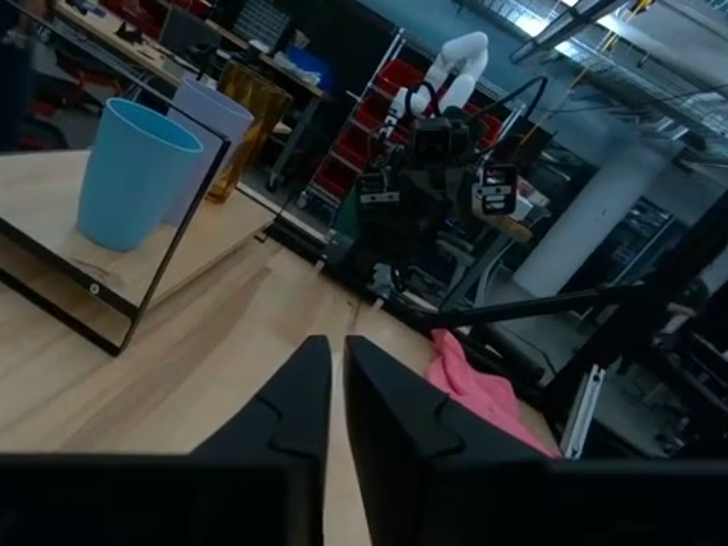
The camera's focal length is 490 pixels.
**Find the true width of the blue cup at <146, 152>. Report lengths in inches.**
2.7

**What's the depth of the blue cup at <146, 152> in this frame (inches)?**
13.8

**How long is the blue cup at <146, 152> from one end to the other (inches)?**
4.7

